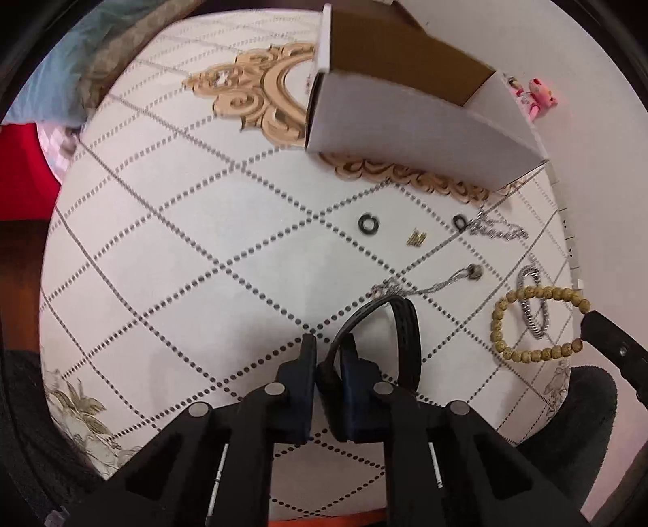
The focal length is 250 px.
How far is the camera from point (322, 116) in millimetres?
124

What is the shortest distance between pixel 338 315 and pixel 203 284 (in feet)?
0.265

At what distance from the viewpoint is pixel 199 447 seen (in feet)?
0.168

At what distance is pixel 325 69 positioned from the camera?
0.089 m

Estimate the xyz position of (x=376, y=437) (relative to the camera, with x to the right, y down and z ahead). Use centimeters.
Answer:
(1.6, 5.1, 6.6)

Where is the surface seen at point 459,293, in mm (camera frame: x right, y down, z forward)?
(97, 13, 162)

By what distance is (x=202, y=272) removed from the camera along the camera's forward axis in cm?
13.2

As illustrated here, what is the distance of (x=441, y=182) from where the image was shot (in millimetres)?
176

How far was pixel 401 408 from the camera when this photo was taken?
70 mm

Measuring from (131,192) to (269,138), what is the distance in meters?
0.107

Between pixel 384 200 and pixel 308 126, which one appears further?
pixel 384 200

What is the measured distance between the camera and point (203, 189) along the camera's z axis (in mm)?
139

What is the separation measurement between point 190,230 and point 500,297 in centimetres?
23.6

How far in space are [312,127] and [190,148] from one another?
0.089 m

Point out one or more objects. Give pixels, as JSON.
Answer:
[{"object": "black strap band", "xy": [401, 324]}]

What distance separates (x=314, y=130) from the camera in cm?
13.7

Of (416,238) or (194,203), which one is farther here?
(416,238)
